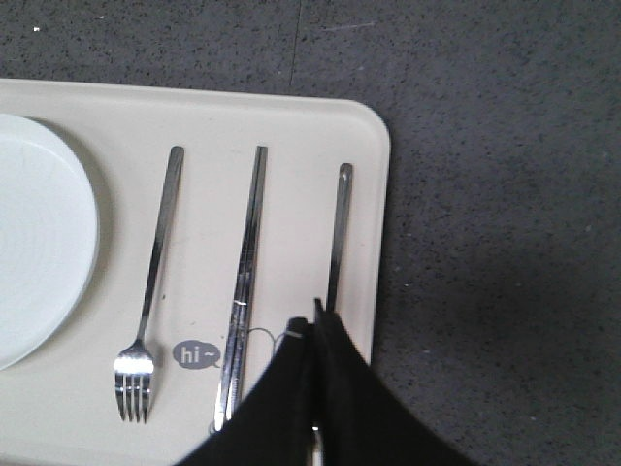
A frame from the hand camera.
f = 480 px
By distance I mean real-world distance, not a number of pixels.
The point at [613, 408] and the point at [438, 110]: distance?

~21.6 centimetres

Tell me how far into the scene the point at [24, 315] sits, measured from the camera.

~32.4 centimetres

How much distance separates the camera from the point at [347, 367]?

~8.8 centimetres

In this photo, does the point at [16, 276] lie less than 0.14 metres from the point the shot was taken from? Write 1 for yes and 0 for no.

0

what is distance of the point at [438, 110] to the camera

~33.6 centimetres

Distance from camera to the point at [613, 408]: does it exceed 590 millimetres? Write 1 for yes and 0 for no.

0

